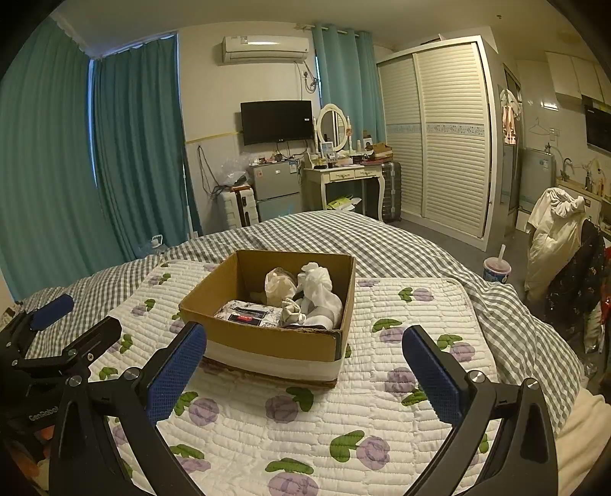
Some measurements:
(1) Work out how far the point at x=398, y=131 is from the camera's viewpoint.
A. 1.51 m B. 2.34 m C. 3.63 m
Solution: B. 2.34 m
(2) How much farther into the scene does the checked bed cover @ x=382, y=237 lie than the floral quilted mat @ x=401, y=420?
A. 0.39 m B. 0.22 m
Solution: A. 0.39 m
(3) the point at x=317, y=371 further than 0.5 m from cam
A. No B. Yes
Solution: A. No
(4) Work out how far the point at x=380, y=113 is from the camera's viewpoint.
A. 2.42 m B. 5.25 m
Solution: A. 2.42 m
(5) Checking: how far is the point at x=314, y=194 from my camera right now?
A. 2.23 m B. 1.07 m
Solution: A. 2.23 m
